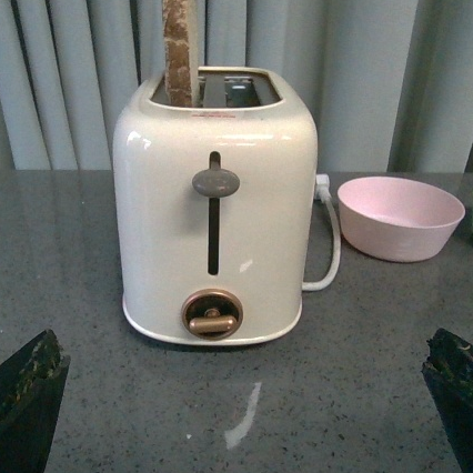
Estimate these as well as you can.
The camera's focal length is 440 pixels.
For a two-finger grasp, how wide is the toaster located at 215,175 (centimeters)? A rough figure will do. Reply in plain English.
The breadth of the toaster located at 215,175 is about 12 centimeters.
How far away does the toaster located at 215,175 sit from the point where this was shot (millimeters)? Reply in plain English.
The range from the camera to the toaster located at 215,175 is 224 millimeters.
